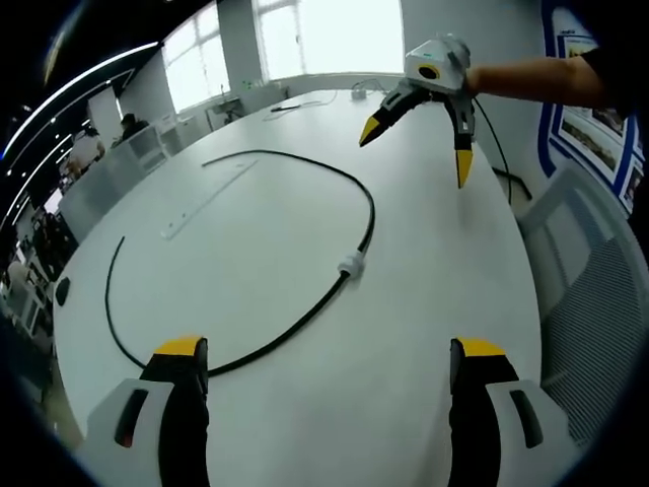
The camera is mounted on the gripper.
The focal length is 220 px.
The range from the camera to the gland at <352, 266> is 22.2 cm.
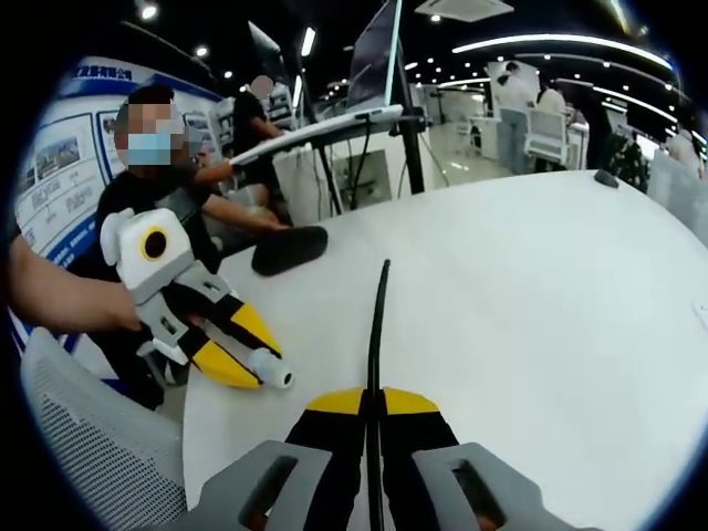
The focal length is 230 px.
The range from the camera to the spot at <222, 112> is 284.3 cm.
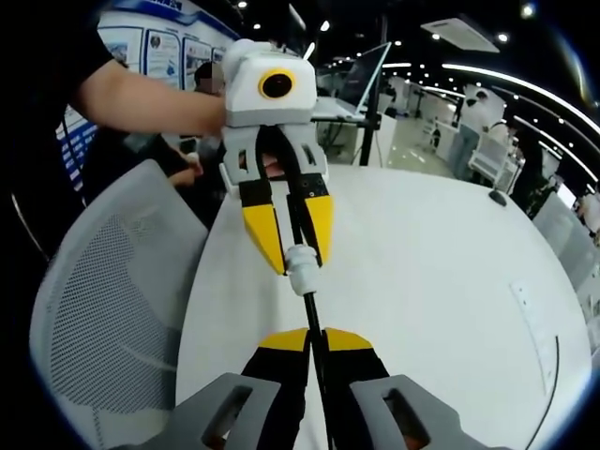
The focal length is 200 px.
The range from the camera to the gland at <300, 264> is 12.0 cm.
